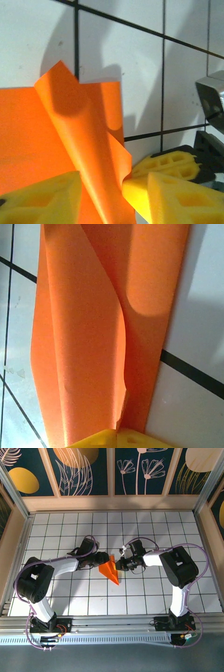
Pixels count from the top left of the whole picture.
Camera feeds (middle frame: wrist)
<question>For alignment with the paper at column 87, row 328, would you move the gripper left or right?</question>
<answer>left</answer>
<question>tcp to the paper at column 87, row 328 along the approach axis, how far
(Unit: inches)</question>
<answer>0.9</answer>
